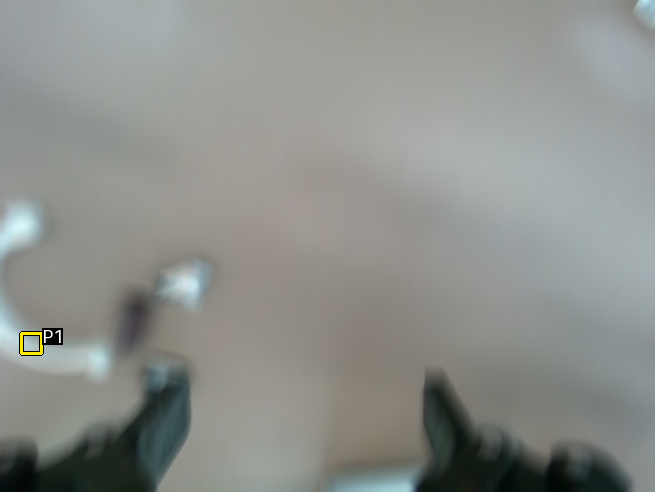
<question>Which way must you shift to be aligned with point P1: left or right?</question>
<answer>left</answer>
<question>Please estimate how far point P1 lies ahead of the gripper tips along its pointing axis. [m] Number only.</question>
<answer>0.270</answer>
